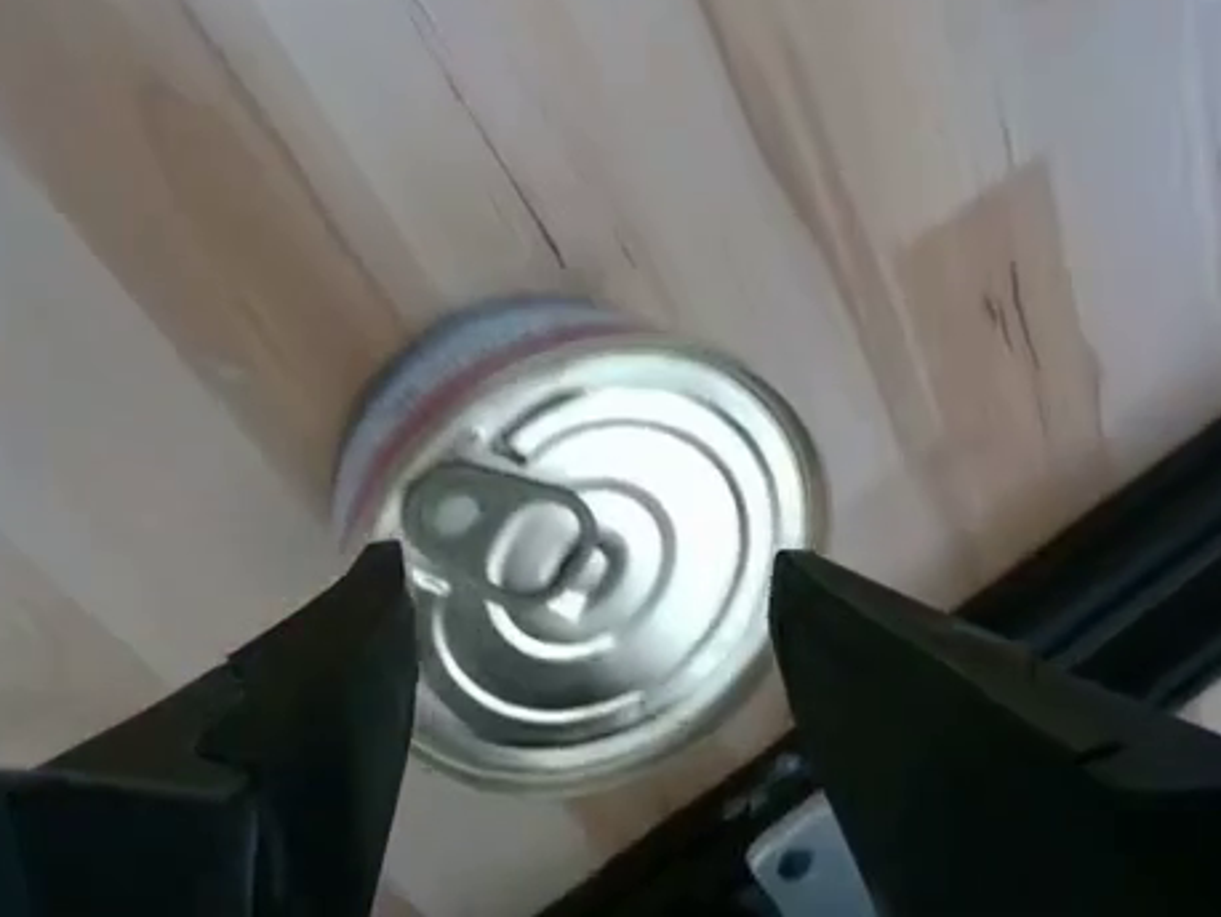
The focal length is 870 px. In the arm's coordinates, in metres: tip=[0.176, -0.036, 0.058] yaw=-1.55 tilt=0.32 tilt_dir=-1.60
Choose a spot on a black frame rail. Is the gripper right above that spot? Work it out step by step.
Black frame rail: pixel (1158, 534)
Spot straight below the gripper: (533, 496)
Error right in the picture ≈ 0.192 m
Error up in the picture ≈ -0.053 m
Picture right, in the arm's axes = (cos(yaw), sin(yaw)) = (cos(-1.55), sin(-1.55)) = (0.021, -1.000)
Picture up, in the arm's axes = (-sin(yaw), cos(yaw)) = (1.000, 0.021)
Move = error right × picture right + error up × picture up = 0.192 × (0.021, -1.000) + (-0.053) × (1.000, 0.021) = (-0.049, -0.193) m
Target = tip + move = (0.176, -0.036) + (-0.049, -0.193) = (0.127, -0.229) m
Length of the move = √((-0.049)² + (-0.193)²) = 0.199 m
Lined up (within 0.02 m)? 0.199 ≥ 0.02, so no
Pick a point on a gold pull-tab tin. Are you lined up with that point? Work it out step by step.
Gold pull-tab tin: pixel (582, 558)
Spot straight below the gripper: (533, 496)
Error right in the picture ≈ 0.009 m
Error up in the picture ≈ -0.011 m
Picture right, in the arm's axes = (cos(yaw), sin(yaw)) = (cos(-1.55), sin(-1.55)) = (0.021, -1.000)
Picture up, in the arm's axes = (-sin(yaw), cos(yaw)) = (1.000, 0.021)
Move = error right × picture right + error up × picture up = 0.009 × (0.021, -1.000) + (-0.011) × (1.000, 0.021) = (-0.011, -0.009) m
Target = tip + move = (0.176, -0.036) + (-0.011, -0.009) = (0.165, -0.045) m
Length of the move = √((-0.011)² + (-0.009)²) = 0.014 m
Lined up (within 0.02 m)? 0.014 < 0.02, so yes
